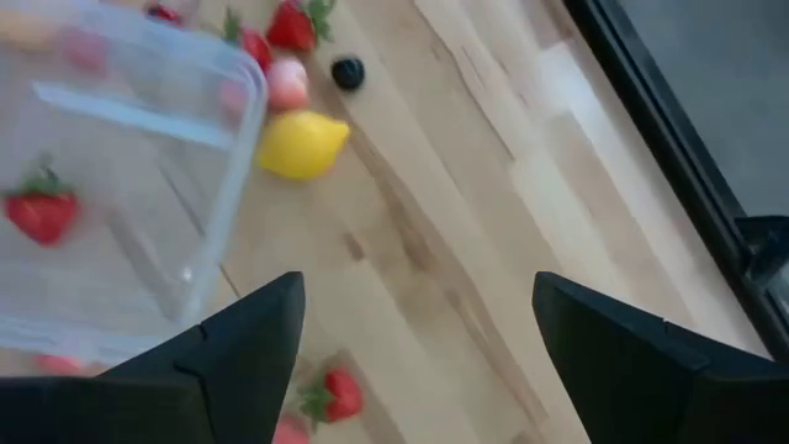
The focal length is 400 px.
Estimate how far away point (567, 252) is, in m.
0.328
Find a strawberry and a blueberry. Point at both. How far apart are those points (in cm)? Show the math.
Strawberry: at (44, 212), depth ~ 22.2 cm
Blueberry: at (348, 74), depth ~ 28.3 cm
Offset in the image plane ~ 19.0 cm
Depth offset = 28.3 - 22.2 = 6.1 cm
Distance = sqrt(offset in the image plane**2 + depth offset**2) = sqrt(19.0**2 + 6.1**2) = 20.0 cm
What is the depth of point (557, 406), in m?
0.310
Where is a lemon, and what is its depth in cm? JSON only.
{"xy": [302, 146], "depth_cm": 25.3}
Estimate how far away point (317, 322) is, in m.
0.274
